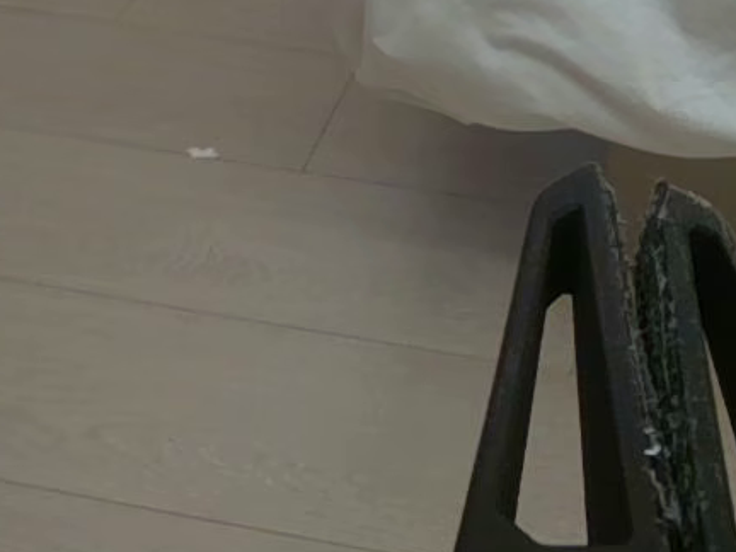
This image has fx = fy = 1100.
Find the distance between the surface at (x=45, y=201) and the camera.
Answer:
1142 millimeters
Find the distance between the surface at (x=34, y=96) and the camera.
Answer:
1264 millimeters
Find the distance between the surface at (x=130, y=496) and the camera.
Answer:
893 millimeters
